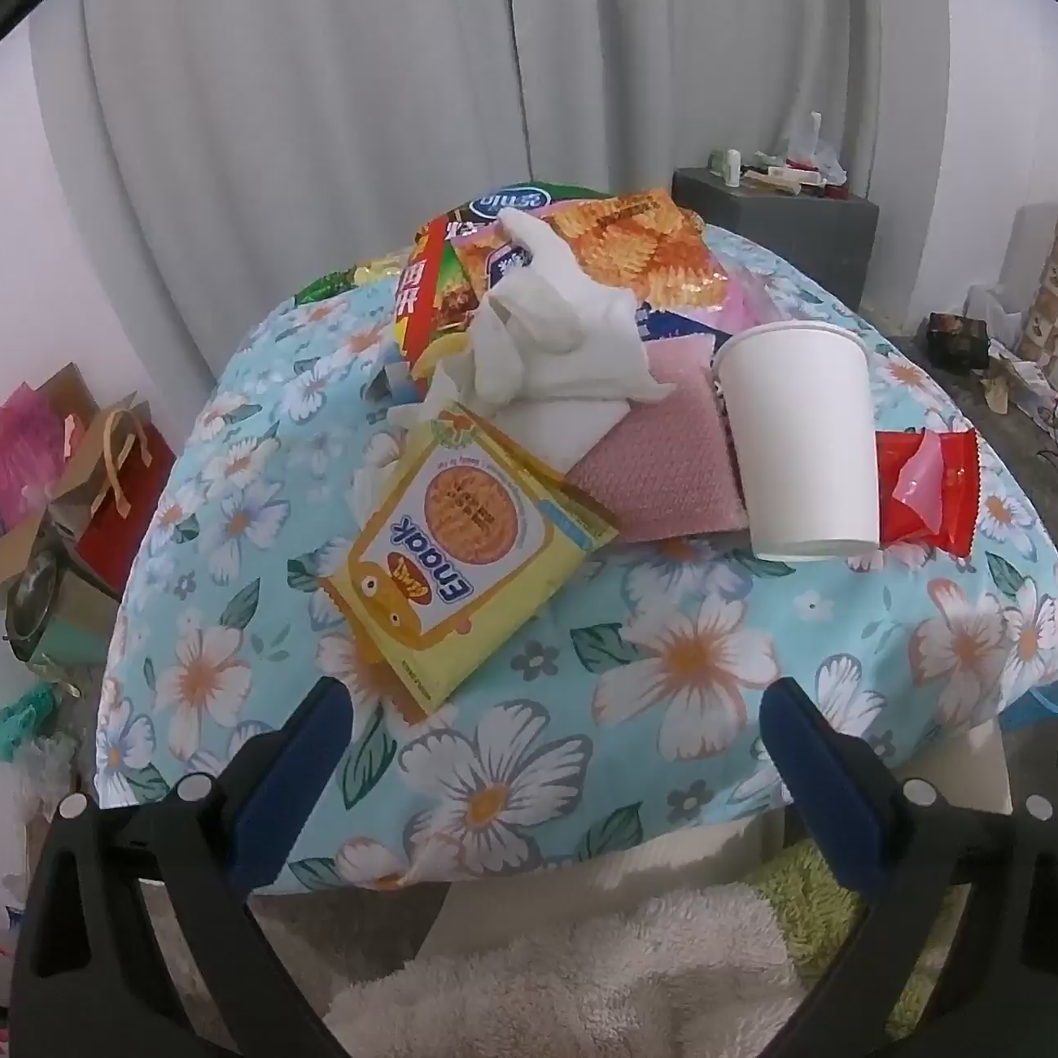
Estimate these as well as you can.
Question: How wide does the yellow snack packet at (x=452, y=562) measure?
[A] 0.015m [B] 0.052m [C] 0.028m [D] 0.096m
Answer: D

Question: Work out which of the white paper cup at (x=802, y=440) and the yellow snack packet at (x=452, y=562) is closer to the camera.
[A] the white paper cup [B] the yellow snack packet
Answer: A

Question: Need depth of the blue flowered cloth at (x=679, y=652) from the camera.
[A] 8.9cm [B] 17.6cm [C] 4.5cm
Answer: B

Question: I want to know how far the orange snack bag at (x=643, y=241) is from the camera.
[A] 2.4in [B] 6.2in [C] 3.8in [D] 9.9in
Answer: D

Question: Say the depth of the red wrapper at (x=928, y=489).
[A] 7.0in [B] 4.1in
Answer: A

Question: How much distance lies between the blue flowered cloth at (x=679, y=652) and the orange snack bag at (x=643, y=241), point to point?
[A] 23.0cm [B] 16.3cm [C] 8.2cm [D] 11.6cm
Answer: A

